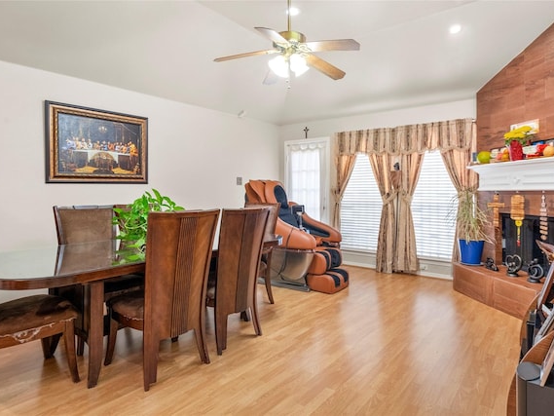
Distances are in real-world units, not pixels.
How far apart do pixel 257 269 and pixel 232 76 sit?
316cm

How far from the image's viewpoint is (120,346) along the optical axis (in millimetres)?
2855

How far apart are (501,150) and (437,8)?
5.88 feet

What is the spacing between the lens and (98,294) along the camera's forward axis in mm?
2193

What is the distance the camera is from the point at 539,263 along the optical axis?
3.76 m

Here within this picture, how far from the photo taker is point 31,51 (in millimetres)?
3407

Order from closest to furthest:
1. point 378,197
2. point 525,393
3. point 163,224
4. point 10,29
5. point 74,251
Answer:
point 525,393 → point 163,224 → point 74,251 → point 10,29 → point 378,197

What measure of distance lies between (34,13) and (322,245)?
4159 mm

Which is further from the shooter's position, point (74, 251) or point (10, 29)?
point (10, 29)

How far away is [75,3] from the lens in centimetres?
313

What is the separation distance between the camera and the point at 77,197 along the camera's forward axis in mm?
3931

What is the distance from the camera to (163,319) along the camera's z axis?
2.27 m

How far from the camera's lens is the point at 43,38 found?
3.33m

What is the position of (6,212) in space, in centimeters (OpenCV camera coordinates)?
(-266, 5, 342)

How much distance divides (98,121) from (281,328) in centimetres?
317

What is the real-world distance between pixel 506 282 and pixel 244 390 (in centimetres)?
302

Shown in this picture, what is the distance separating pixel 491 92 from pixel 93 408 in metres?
5.21

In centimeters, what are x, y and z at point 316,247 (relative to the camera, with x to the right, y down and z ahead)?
(56, 56, 475)

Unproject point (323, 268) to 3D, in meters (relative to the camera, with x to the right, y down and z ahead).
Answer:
(0.60, 0.77, 4.34)

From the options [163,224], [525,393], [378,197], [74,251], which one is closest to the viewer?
[525,393]

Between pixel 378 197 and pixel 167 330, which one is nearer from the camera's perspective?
pixel 167 330

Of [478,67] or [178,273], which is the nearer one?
[178,273]

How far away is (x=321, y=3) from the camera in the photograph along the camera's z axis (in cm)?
345
